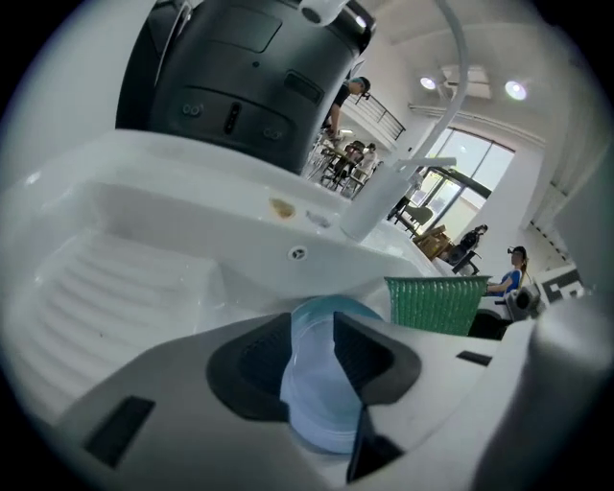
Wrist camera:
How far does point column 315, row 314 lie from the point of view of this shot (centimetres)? 22.3 cm
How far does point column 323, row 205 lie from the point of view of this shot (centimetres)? 24.8 cm
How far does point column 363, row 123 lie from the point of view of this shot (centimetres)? 390.8 cm
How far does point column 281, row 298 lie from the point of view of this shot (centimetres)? 22.4 cm
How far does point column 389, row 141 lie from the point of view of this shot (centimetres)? 435.0 cm
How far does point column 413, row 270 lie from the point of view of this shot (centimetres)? 30.0 cm
